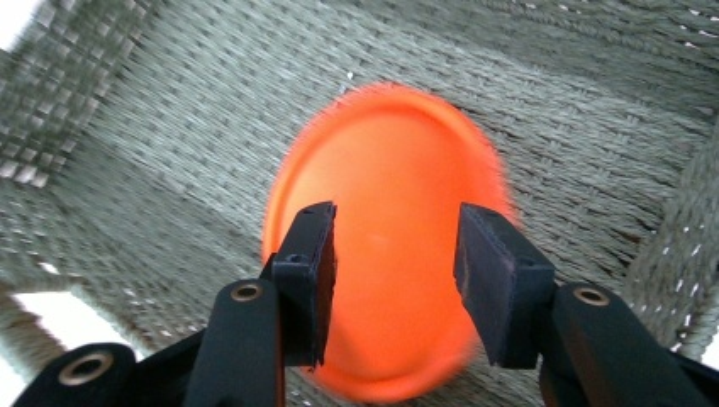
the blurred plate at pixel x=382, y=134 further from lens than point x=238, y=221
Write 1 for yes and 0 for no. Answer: 0
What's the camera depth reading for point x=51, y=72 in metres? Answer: Point x=51, y=72 lies at roughly 0.256 meters from the camera.
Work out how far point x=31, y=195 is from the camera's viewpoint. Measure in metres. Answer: Measured from the camera, point x=31, y=195 is 0.263 meters away.
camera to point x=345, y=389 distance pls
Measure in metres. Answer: By my estimate, point x=345, y=389 is 0.187 meters from the camera.
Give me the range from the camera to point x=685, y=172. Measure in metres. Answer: Looking through the camera, point x=685, y=172 is about 0.177 meters away.
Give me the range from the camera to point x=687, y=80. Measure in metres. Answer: Point x=687, y=80 sits 0.186 meters from the camera.
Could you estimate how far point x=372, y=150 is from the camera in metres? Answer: In camera coordinates, point x=372, y=150 has a depth of 0.213 meters.
